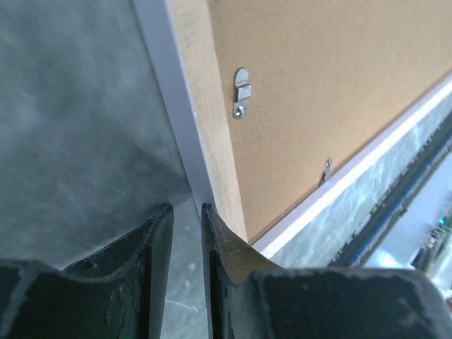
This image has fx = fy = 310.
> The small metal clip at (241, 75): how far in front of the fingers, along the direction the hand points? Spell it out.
Four centimetres.
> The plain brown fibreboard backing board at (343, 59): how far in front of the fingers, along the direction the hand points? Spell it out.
Nine centimetres.
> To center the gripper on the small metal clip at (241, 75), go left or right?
Right.
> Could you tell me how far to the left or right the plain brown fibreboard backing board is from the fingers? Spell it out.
Nine centimetres right.
